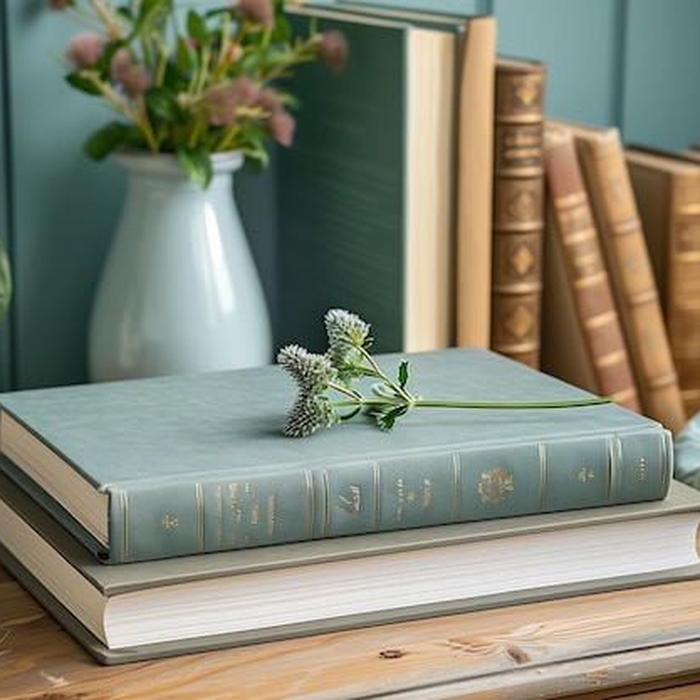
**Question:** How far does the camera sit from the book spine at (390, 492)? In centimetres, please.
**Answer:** approx. 91.3 cm

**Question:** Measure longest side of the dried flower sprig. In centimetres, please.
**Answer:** approx. 12.4 cm

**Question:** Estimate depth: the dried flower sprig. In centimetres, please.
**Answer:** approx. 94.3 cm

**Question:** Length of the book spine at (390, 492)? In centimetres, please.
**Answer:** approx. 20.3 cm

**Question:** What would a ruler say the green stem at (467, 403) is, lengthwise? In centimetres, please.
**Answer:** approx. 10.6 cm

